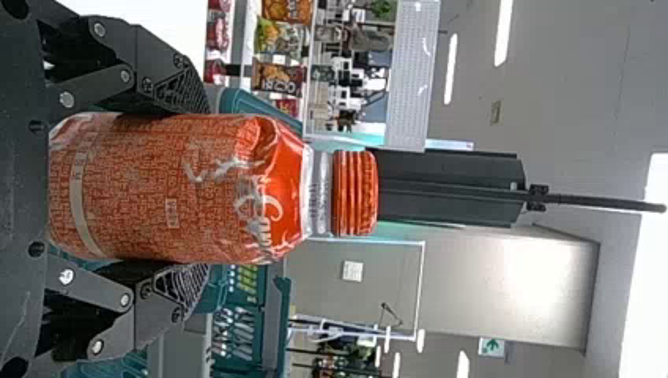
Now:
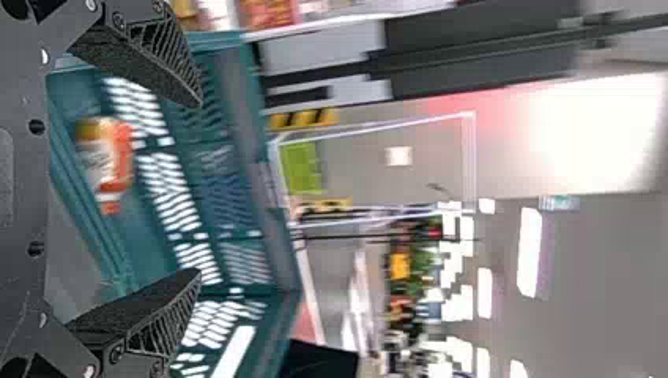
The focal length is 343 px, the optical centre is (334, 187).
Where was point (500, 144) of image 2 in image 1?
[445, 277]
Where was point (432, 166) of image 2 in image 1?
[381, 287]
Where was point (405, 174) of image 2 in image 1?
[354, 290]
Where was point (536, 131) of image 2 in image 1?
[476, 272]
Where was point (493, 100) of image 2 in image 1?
[443, 236]
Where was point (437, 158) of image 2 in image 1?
[387, 280]
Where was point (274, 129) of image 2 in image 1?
hidden
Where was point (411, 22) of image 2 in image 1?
[391, 155]
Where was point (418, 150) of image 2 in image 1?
[371, 268]
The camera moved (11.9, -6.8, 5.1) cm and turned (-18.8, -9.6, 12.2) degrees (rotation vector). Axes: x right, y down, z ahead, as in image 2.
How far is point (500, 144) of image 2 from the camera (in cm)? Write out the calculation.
In image 1: (445, 277)
Lens distortion: small
Without the rotation = (445, 277) rotated by (18.8, 9.6, -12.2) degrees = (515, 132)
Parallax in x = 515 - 500 = 15 px
Pixels from centre = 515 - 334 = 181 px
Depth = (focal length × move right - pixels from centre × move ahead) / parallax = (343 × 11.9 - 181 × 5.1) / 15 = (4081.7 - 923.1) / 15 = 3158.6 / 15 = 210.6 cm
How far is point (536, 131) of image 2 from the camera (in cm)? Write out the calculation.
In image 1: (476, 272)
Lens distortion: small
Without the rotation = (476, 272) rotated by (18.8, 9.6, -12.2) degrees = (551, 120)
Parallax in x = 551 - 536 = 15 px
Pixels from centre = 551 - 334 = 217 px
Depth = (focal length × move right - pixels from centre × move ahead) / parallax = (343 × 11.9 - 217 × 5.1) / 15 = (4081.7 - 1106.7) / 15 = 2975 / 15 = 198.3 cm
